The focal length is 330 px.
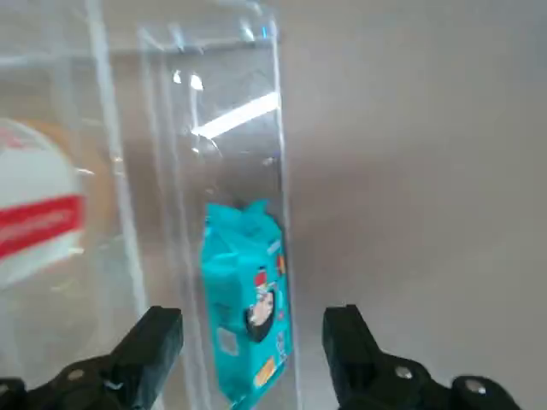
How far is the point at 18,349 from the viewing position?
0.828ft

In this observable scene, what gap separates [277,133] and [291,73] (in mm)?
39

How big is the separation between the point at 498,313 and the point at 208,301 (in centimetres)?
20.8

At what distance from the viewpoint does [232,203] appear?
0.229 meters

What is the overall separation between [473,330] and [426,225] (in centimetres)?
9.1

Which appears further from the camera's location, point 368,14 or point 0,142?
point 368,14

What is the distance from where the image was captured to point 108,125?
0.220m

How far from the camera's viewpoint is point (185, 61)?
0.212m

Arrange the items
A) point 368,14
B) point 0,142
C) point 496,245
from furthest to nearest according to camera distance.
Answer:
point 496,245, point 368,14, point 0,142

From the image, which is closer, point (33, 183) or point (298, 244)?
point (33, 183)

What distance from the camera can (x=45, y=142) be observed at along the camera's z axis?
0.121 m

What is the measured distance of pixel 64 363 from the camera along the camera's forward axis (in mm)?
254

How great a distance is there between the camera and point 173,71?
213 millimetres

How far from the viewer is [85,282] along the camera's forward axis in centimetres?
24.1

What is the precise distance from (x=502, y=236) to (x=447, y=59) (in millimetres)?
126

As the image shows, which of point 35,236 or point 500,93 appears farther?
point 500,93

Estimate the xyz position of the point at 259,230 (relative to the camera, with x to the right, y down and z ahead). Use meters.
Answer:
(-0.010, 0.013, 0.199)

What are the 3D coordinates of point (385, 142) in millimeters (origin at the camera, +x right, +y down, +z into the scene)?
(72, -44, 218)

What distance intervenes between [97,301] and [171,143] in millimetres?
131

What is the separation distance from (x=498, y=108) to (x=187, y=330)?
0.869 ft

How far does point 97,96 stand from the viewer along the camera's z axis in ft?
0.710

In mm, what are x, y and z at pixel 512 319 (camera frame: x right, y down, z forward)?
(173, 82, 240)

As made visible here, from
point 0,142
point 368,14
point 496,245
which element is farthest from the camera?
point 496,245
